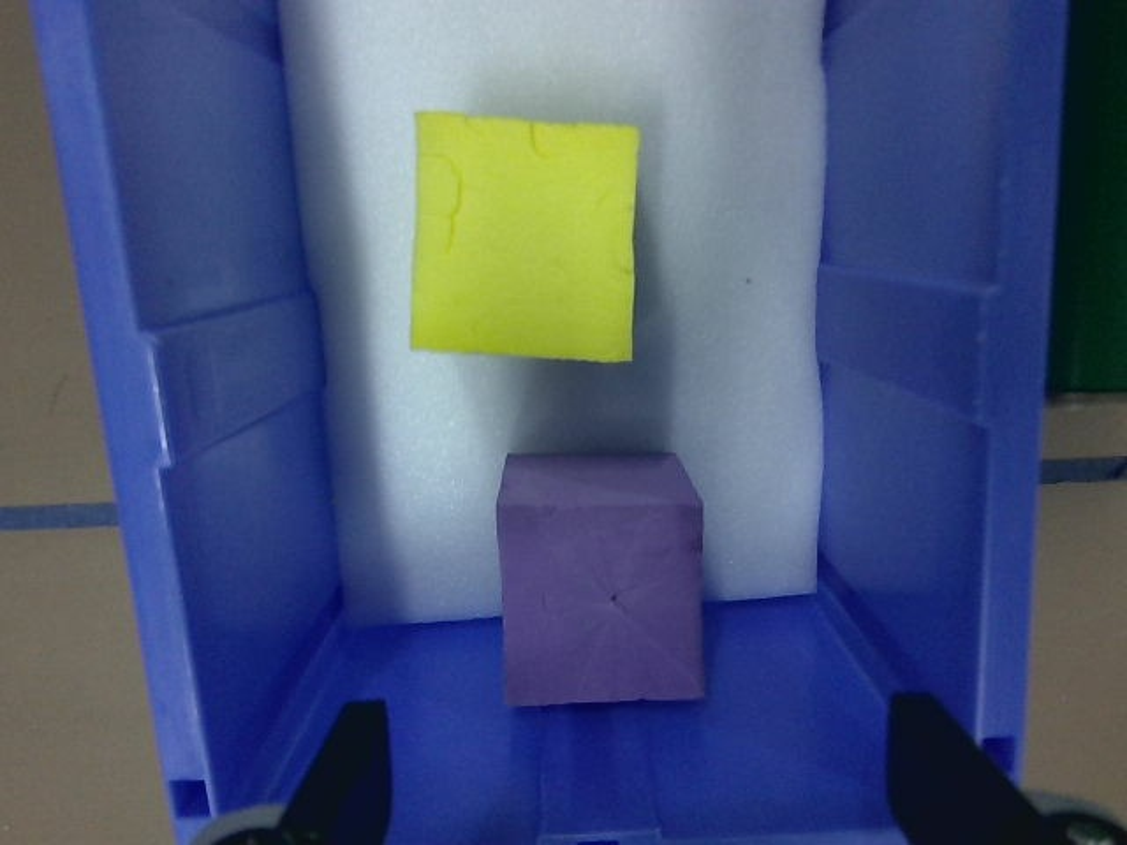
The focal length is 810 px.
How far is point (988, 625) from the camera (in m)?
0.187
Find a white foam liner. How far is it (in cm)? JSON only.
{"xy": [759, 354], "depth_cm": 28.0}
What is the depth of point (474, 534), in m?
0.293
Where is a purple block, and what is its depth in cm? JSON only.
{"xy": [603, 602], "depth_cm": 23.1}
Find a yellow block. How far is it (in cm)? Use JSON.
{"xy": [525, 235], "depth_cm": 22.1}
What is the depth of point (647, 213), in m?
0.270
